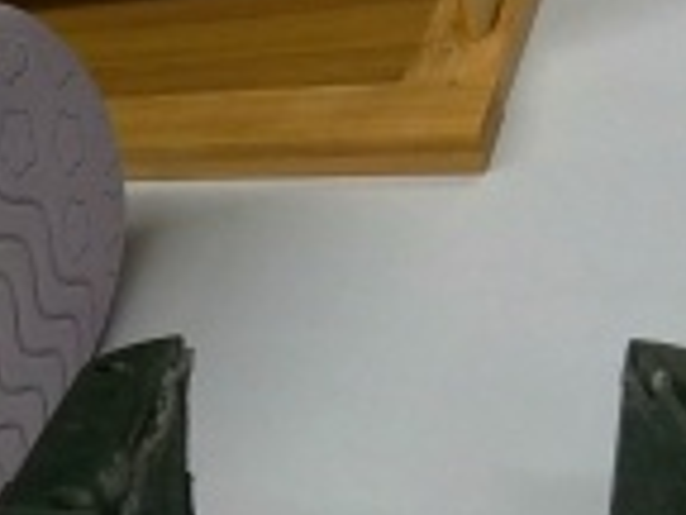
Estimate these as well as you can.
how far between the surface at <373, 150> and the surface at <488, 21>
roughly 4.3 cm
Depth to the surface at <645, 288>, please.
roughly 17.5 cm
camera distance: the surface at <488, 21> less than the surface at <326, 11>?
yes
